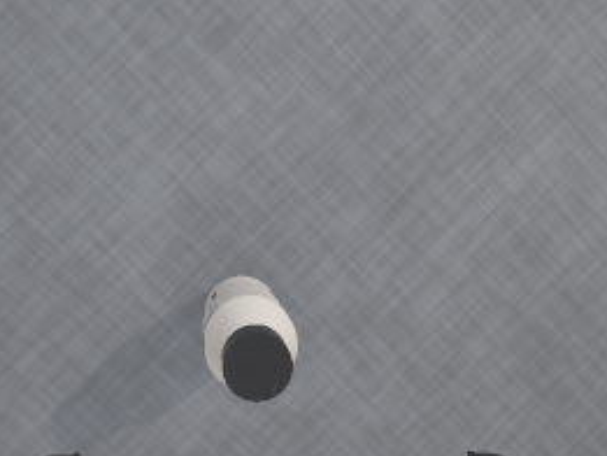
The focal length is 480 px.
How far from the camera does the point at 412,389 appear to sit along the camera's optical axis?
0.322 metres

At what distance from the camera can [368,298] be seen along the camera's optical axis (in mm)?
311

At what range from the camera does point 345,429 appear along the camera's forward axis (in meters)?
0.315

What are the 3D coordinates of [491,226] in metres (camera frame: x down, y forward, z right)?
(-0.001, 0.324, 0.117)

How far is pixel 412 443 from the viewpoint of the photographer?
0.325 meters

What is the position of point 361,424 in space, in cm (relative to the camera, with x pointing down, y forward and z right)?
(12.5, 31.7, 3.5)

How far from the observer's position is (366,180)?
305 millimetres

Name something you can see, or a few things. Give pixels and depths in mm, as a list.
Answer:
- bottle [252,343]: 203 mm

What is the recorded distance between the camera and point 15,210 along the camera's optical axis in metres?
0.263

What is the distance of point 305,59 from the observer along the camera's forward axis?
0.292m

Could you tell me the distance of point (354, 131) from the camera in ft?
0.989
